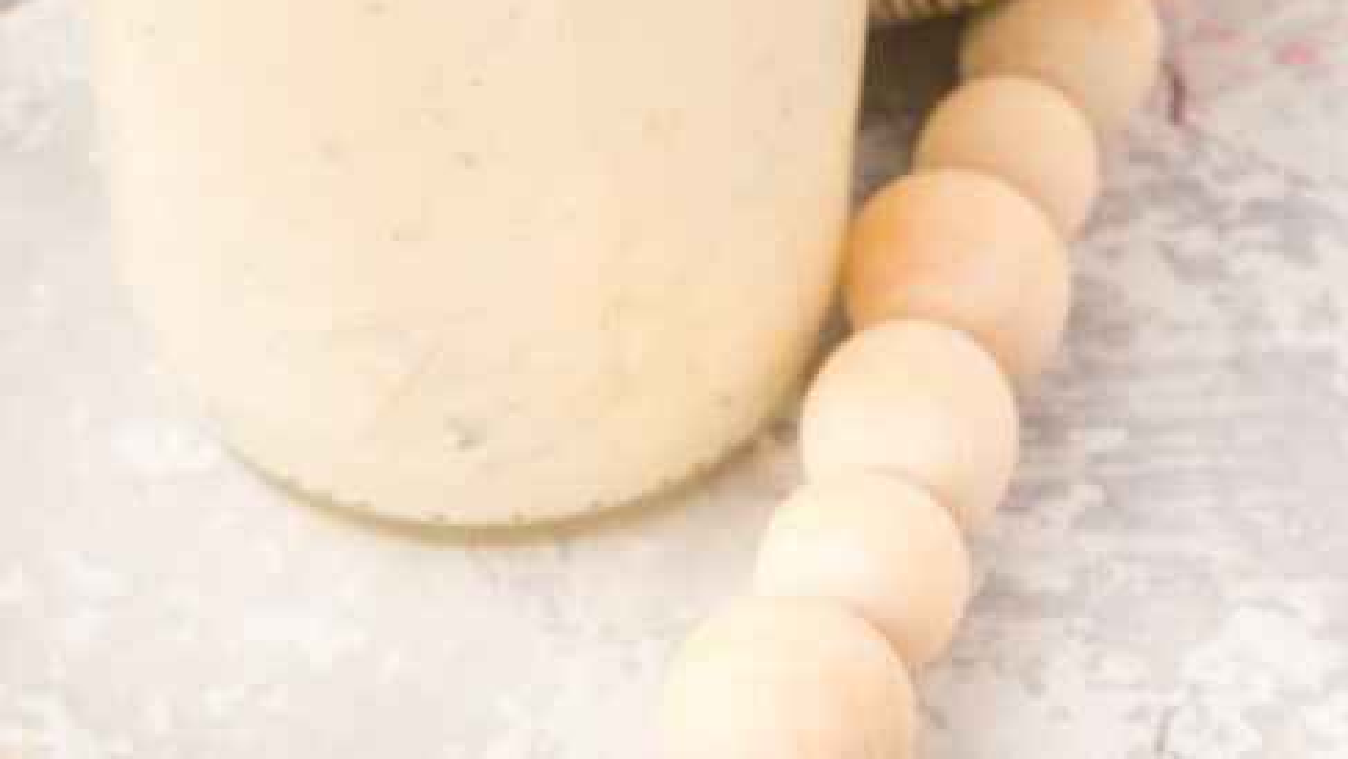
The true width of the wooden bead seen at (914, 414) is two centimetres.
